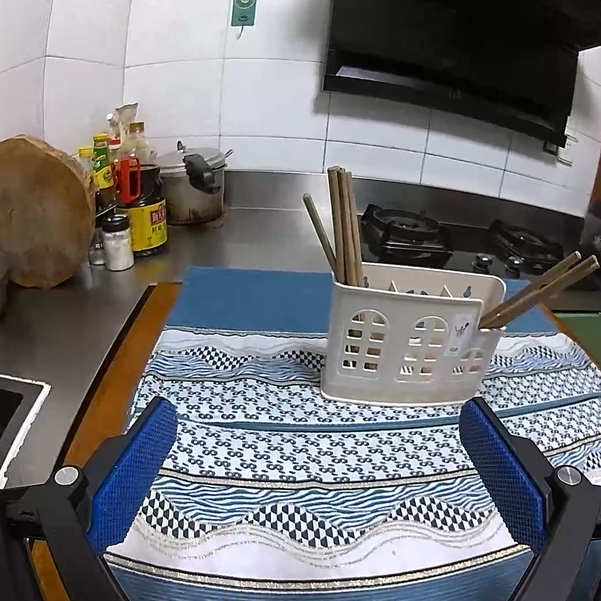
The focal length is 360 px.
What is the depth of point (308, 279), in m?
0.611
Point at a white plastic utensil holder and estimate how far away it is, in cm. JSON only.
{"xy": [409, 343], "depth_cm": 34.5}
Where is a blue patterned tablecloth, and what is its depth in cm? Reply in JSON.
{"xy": [349, 445], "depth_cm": 33.7}
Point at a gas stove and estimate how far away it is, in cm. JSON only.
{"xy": [462, 239], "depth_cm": 101.9}
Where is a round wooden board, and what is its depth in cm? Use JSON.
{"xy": [24, 210], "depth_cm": 47.1}
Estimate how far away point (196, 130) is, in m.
0.954
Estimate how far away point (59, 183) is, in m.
0.467
